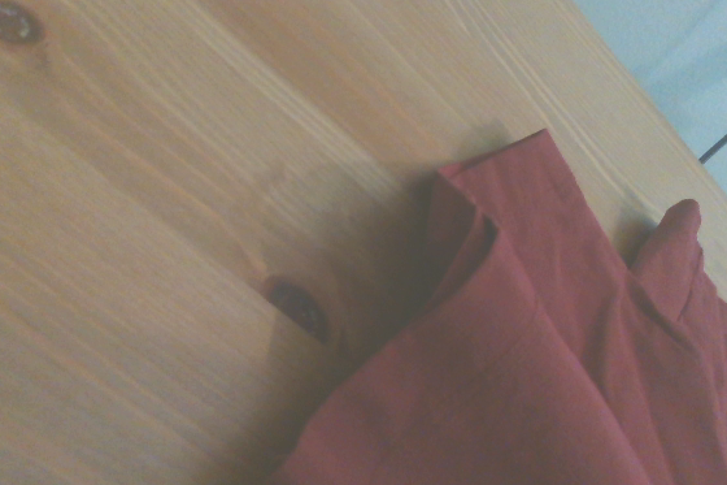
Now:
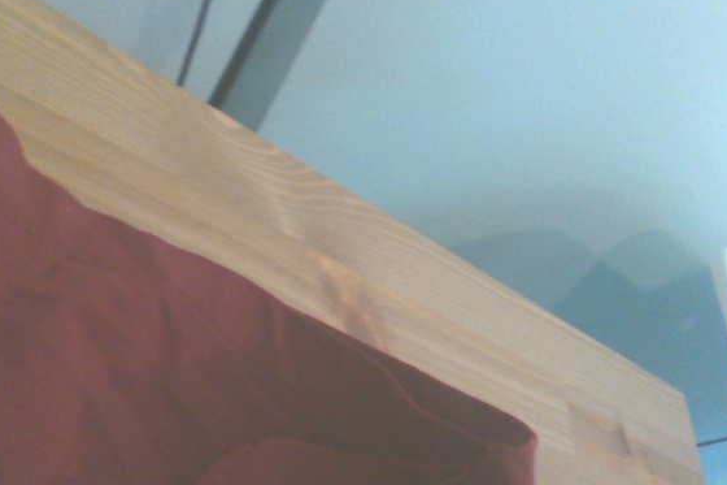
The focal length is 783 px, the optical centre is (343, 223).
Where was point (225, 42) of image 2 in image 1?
hidden
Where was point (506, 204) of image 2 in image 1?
out of view
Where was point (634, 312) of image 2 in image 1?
out of view
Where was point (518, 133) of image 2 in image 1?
out of view
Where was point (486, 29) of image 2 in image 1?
out of view
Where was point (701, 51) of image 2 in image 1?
out of view
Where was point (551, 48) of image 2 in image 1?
out of view
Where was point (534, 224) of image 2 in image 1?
out of view
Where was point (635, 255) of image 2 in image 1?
out of view
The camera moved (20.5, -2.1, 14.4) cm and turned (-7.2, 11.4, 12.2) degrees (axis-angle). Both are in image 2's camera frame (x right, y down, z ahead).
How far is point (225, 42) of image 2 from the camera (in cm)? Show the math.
In image 1: hidden, so can't triangulate
Estimated depth ≈ 66.2 cm
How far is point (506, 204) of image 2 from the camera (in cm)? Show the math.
In image 1: out of view, so can't triangulate
Estimated depth ≈ 90.5 cm
